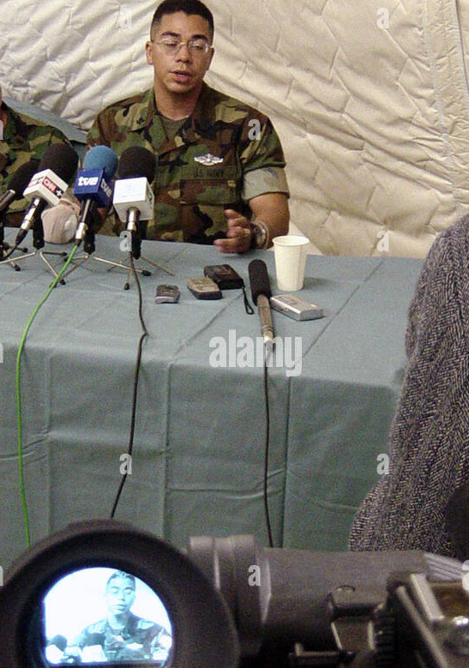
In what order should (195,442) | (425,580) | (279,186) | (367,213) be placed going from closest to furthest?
(425,580)
(195,442)
(279,186)
(367,213)

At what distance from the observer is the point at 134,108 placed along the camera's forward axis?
108 inches

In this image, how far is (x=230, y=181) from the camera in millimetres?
2631

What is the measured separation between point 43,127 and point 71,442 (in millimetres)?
1546

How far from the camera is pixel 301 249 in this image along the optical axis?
1.70 m

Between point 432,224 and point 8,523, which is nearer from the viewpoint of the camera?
point 8,523

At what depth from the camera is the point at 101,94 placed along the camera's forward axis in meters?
3.73

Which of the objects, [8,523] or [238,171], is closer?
[8,523]

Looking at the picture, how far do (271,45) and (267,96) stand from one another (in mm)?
172

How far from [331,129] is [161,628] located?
9.55 ft

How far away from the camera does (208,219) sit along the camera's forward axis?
103 inches

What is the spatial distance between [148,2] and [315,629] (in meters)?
3.43

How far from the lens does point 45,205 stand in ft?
6.27

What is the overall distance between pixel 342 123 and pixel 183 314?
170cm

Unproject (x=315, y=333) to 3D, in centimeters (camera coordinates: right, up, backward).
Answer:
(13, 0, -153)

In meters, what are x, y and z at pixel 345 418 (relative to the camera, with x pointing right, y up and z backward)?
(0.17, -0.13, -1.37)

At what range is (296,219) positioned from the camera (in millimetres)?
3456

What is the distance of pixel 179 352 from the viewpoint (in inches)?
56.6

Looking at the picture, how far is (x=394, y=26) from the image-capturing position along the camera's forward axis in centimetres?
276

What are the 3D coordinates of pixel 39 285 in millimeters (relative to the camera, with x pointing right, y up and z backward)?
(-363, 90, -1745)

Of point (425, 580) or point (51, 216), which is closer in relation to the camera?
point (425, 580)

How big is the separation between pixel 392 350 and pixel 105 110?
5.34 feet

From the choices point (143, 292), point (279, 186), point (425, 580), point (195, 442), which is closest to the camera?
point (425, 580)
